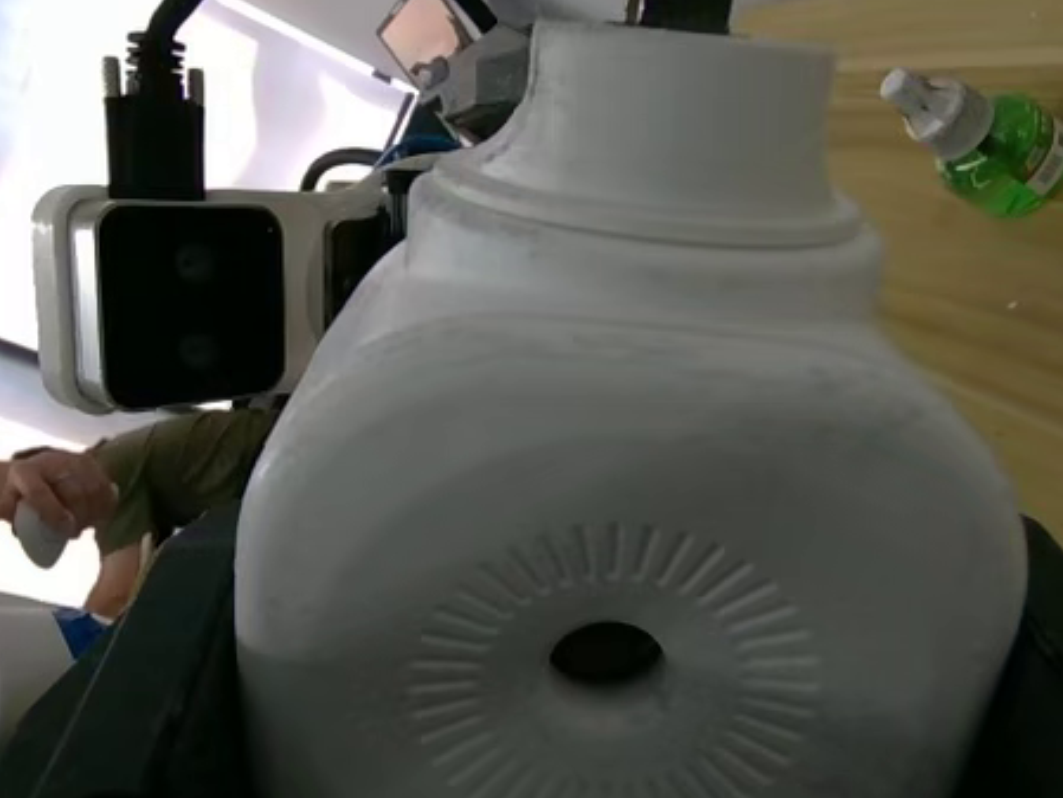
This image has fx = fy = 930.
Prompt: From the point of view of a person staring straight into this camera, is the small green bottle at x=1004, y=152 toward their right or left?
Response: left

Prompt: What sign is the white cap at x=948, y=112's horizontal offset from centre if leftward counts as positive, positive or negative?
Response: negative

